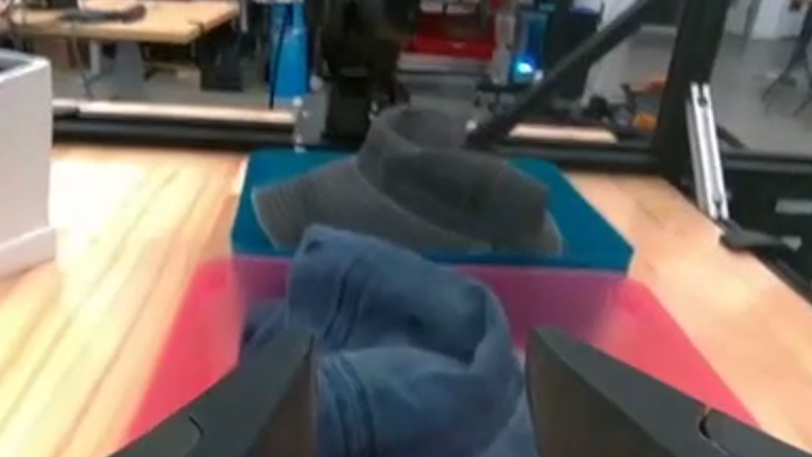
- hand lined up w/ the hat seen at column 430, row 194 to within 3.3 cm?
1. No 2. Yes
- 1
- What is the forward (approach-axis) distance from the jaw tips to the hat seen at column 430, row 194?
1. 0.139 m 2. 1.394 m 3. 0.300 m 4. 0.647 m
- 3
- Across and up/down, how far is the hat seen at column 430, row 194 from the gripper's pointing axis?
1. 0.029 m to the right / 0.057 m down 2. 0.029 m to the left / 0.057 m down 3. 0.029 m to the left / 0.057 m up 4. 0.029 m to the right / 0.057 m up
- 1
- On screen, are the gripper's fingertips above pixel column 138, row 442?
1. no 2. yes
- 2
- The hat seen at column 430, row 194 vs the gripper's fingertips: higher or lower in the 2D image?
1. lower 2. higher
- 2
